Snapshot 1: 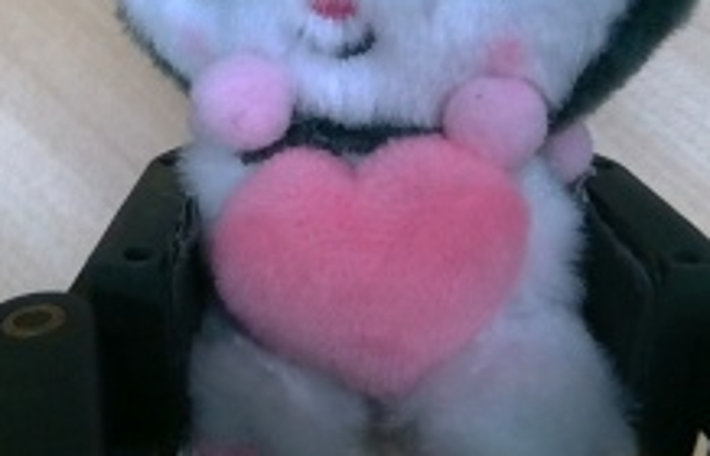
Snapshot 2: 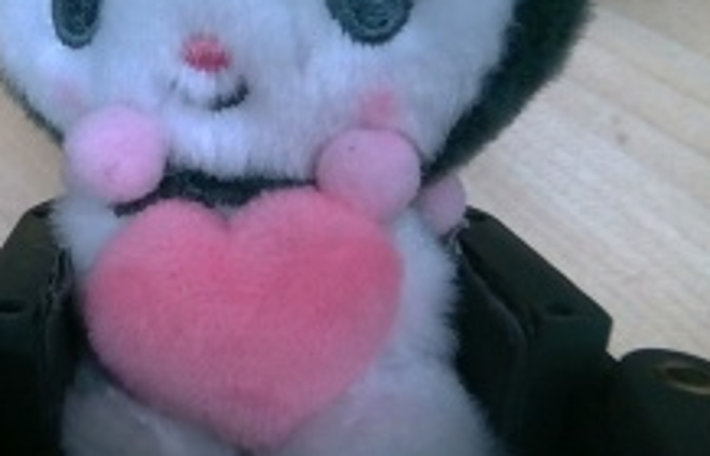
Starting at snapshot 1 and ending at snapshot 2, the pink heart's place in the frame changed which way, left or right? left
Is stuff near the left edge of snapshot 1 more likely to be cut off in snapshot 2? yes
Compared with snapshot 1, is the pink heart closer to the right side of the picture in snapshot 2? no
